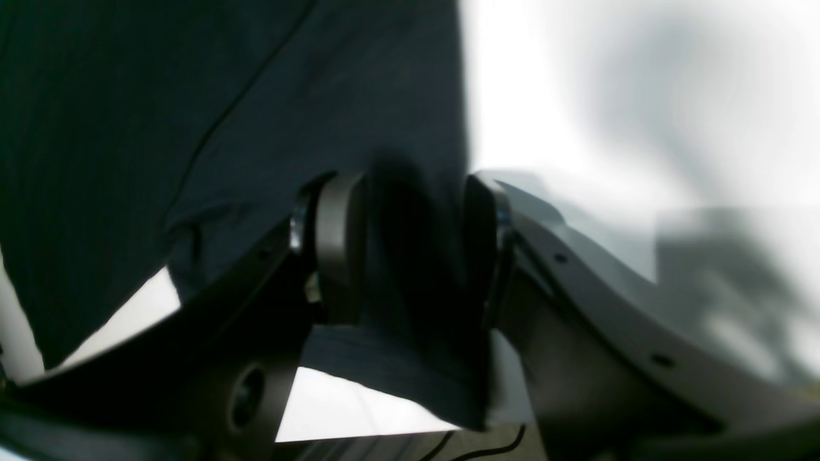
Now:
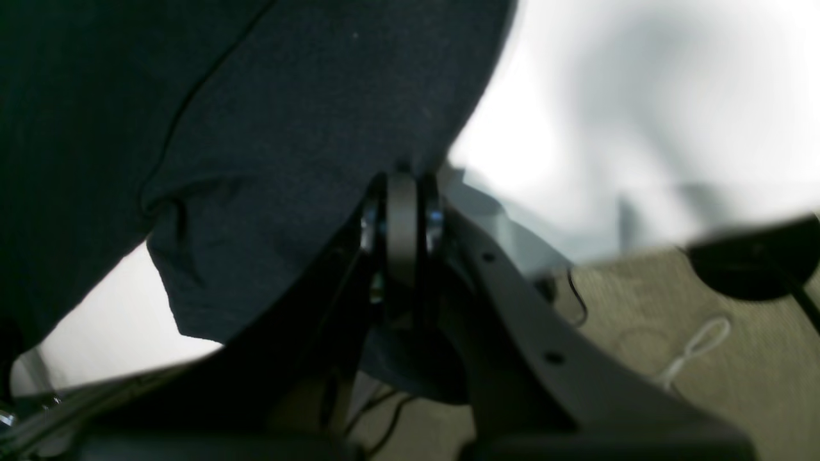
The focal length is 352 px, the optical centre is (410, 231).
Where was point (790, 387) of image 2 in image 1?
out of view
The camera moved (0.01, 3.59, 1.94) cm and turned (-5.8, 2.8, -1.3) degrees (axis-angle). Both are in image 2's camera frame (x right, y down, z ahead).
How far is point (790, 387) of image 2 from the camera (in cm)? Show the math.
Match in image 1: out of view, so can't triangulate
Depth by eye ~ 69.8 cm
